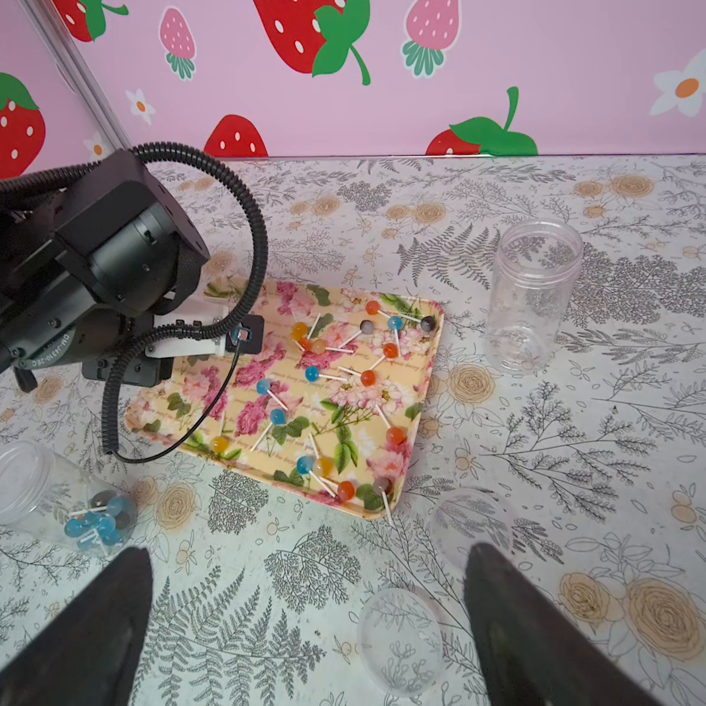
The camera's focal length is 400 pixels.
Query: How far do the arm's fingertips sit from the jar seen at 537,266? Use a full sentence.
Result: Distance from the claw tips to the jar seen at 537,266 is estimated at 11.1 inches.
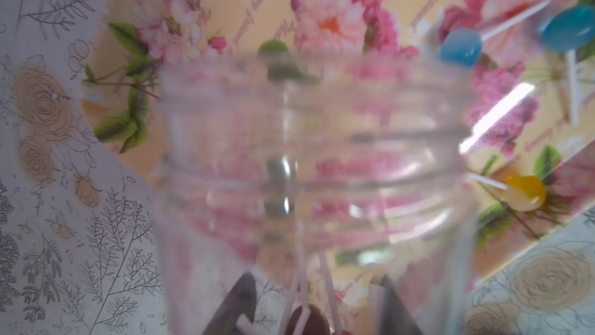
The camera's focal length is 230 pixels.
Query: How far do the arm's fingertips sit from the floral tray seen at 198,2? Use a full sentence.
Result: Distance from the claw tips to the floral tray seen at 198,2 is estimated at 5.1 inches.
